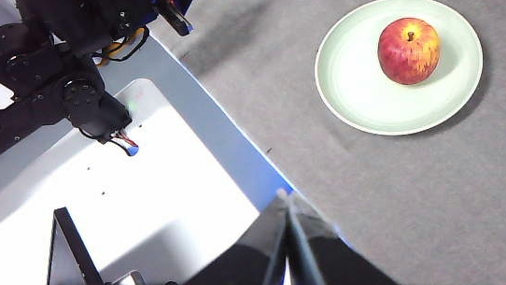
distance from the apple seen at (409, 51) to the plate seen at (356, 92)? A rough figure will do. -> about 95 mm
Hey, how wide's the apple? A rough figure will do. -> about 69 mm
